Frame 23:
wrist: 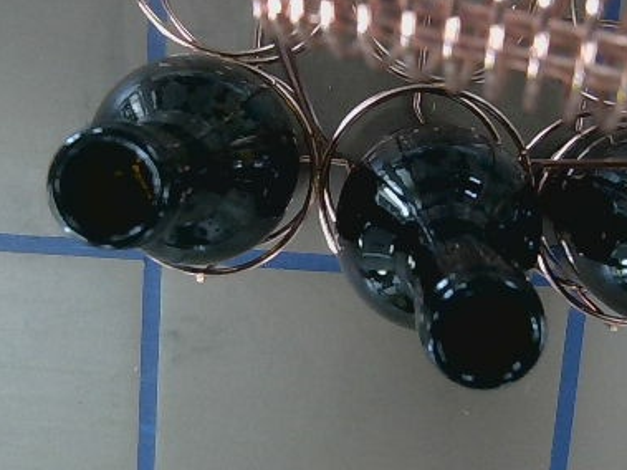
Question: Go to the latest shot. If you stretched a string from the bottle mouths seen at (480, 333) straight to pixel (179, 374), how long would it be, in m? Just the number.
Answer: 0.301

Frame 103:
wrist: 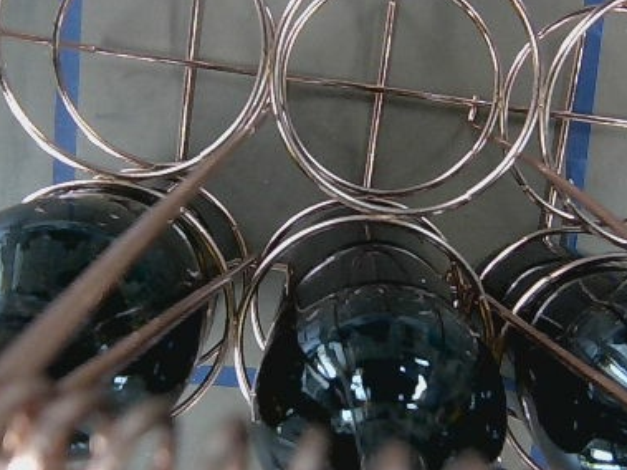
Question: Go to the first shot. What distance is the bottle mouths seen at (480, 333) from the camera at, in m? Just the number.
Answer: 0.169

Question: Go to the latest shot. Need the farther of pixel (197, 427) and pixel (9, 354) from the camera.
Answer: pixel (197, 427)

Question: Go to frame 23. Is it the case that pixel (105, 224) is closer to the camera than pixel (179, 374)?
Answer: yes

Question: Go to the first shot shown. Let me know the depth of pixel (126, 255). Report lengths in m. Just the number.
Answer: 0.432

